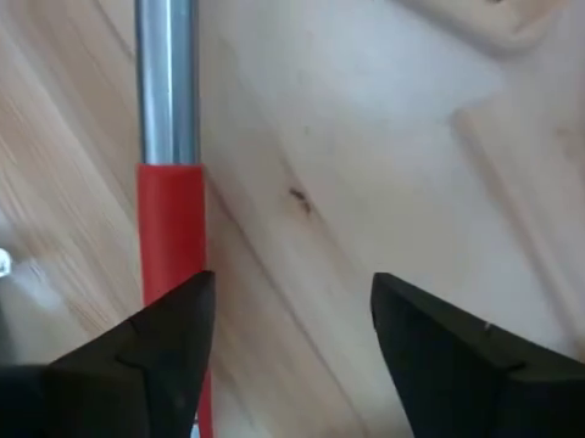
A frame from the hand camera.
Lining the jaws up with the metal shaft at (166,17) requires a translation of 3.7 cm left and 7.0 cm up.
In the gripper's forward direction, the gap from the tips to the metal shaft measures 3.1 cm.
